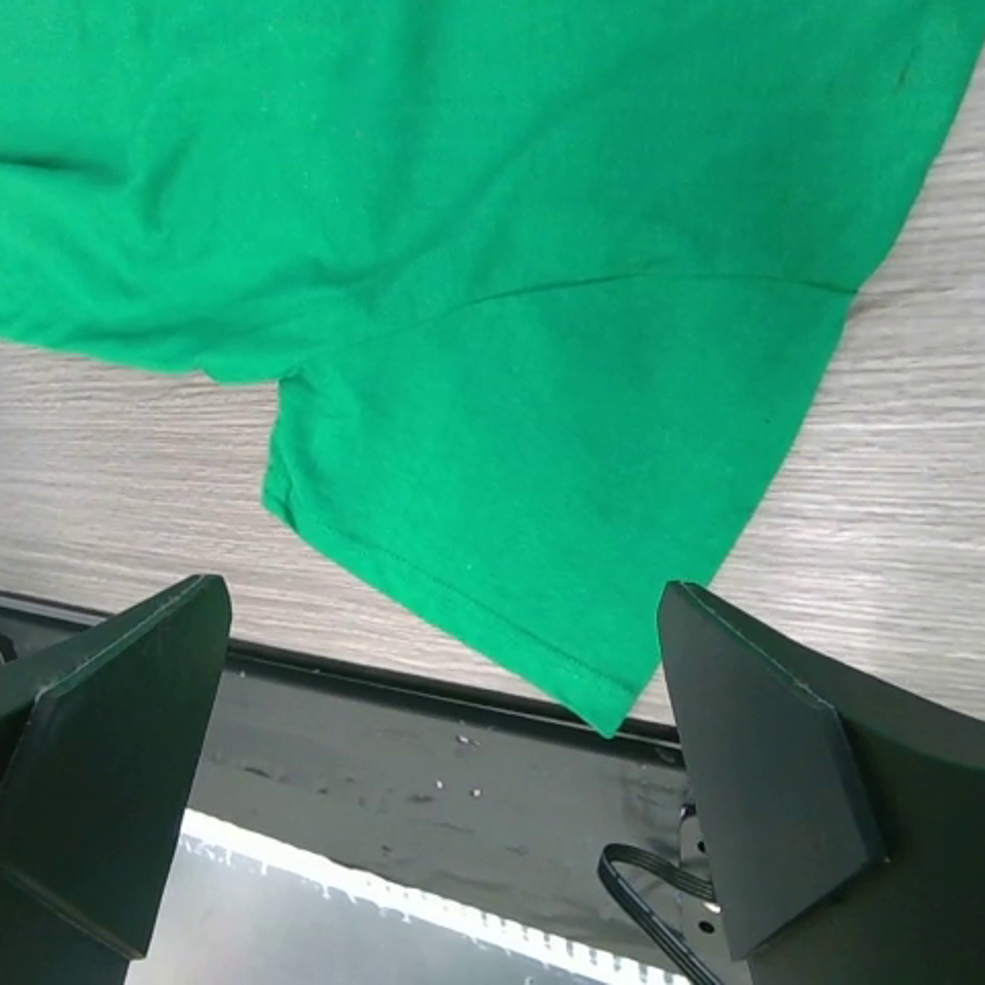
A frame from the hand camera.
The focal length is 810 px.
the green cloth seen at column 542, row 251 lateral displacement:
right 3.0 cm
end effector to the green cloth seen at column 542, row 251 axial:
13.3 cm
